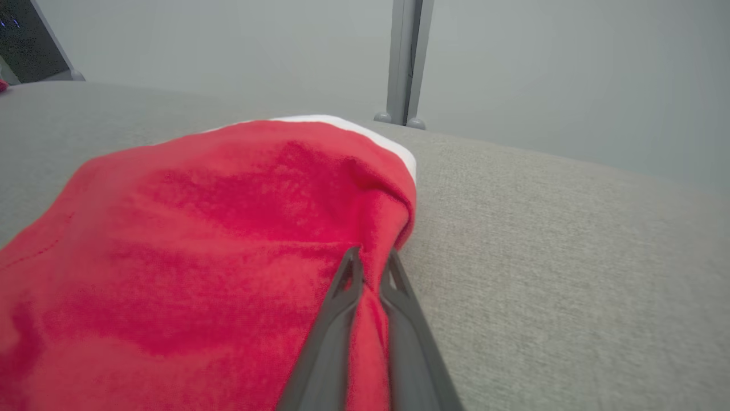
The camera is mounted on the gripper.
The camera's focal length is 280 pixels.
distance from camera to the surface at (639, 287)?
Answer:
13.6 cm.
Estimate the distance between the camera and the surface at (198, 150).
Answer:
11.7 cm.
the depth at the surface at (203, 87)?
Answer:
67.9 cm.
